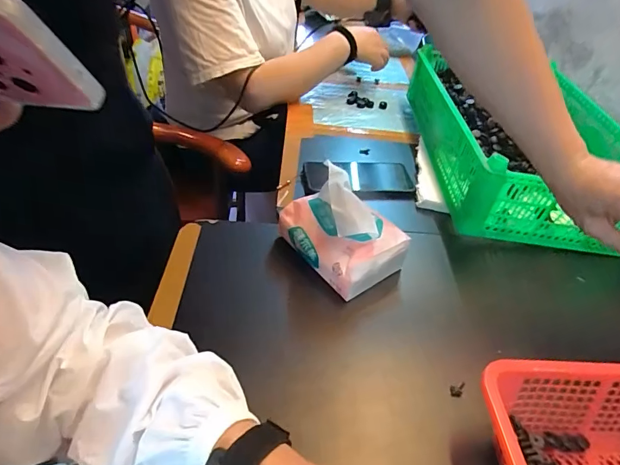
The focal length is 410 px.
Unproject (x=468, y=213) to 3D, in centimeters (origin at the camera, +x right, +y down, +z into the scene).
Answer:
(20.9, -2.5, 53.6)

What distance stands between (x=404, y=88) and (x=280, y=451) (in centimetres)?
87.0

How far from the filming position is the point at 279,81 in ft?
2.655

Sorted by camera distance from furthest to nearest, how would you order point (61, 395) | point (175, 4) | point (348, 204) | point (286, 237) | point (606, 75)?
point (606, 75) > point (175, 4) > point (286, 237) > point (348, 204) > point (61, 395)

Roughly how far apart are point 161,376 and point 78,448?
0.212 feet

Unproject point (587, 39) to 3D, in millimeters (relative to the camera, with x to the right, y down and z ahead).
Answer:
(572, -398, 833)

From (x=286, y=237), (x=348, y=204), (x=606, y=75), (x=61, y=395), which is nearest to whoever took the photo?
(x=61, y=395)

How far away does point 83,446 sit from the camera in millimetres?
277

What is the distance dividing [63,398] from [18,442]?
39mm

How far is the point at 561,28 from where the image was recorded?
0.922m

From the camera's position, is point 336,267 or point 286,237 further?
point 286,237

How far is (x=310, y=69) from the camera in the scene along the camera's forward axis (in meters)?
0.828

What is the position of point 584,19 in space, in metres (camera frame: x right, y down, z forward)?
(0.575, -0.445, 0.845)

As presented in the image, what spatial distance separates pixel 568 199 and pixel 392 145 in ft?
1.191

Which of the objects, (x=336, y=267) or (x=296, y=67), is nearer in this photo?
(x=336, y=267)

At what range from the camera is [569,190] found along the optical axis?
16.05 inches

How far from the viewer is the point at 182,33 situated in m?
0.698

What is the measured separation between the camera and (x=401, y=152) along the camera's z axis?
713 millimetres

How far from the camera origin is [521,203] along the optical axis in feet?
1.712

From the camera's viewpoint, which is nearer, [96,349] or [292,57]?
[96,349]

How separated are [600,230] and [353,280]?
24.5 cm

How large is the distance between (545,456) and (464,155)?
38.5cm

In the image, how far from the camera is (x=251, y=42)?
0.752 metres
